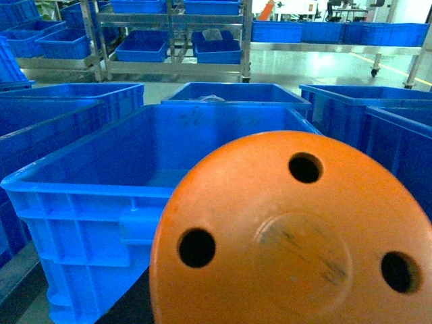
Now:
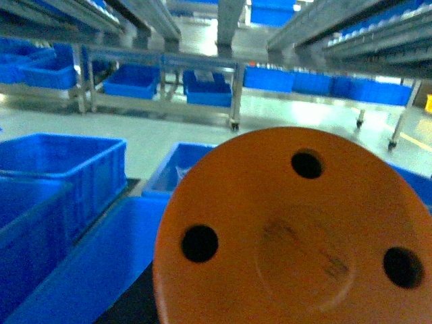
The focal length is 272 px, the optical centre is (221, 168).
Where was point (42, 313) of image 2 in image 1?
[100, 146]
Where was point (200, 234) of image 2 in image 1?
on the gripper
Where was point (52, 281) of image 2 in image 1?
[103, 130]
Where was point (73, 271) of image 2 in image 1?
[116, 132]
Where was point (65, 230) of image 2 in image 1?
hidden
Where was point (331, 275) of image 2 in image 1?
on the gripper
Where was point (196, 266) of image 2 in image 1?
on the gripper
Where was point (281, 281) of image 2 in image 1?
on the gripper
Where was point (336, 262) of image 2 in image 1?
on the gripper
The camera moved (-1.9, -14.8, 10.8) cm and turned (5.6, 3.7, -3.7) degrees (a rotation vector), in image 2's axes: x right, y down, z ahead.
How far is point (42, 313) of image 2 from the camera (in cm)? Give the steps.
Same point in image 1: (100, 146)
Lens distortion: small
Without the rotation = (100, 146) rotated by (-5.6, -3.7, 3.7) degrees = (80, 164)
Parallax in y = 164 − 313 = -149 px
Pixels from centre = 164 − 168 = -4 px
Depth = (focal length × move down − pixels from centre × move ahead) / parallax = (272 × (-14.8) − (-4) × 10.8) / (-149) = (-4025.6 − (-43.2)) / (-149) = -3982.4 / (-149) = 26.7 cm
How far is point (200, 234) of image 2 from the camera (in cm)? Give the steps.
Same point in image 1: it moves with the camera, so can't triangulate
Depth ≈ 7.8 cm
